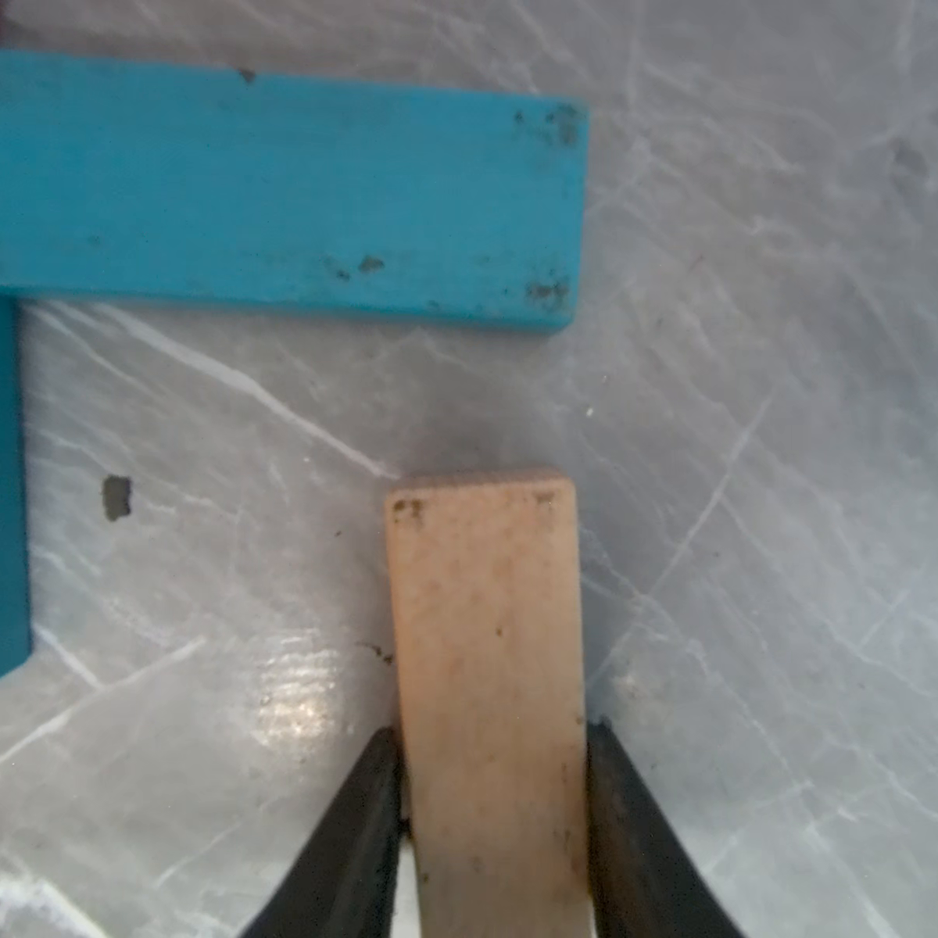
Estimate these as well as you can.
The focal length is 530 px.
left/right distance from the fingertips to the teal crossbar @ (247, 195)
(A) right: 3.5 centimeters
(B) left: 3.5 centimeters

B

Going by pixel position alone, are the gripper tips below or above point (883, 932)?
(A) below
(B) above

B

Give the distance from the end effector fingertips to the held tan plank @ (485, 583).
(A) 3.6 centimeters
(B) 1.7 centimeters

A

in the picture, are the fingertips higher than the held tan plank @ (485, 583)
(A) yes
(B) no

B

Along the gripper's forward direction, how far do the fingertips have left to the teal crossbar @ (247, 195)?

1.8 centimeters.

